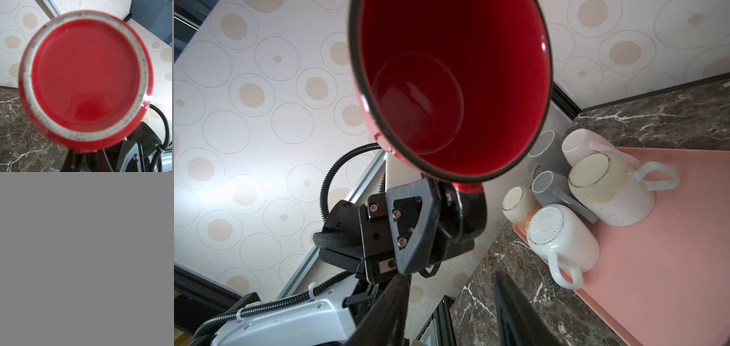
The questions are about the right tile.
Query: how far is the pink tray at pixel x=670, y=269 in front of gripper along the direction its pointing
Answer in a sentence.
Result: The pink tray at pixel x=670, y=269 is 10.3cm ahead.
Query: Determine whether the pink tray at pixel x=670, y=269 is positioned to the right of the gripper in the frame.
Result: Yes
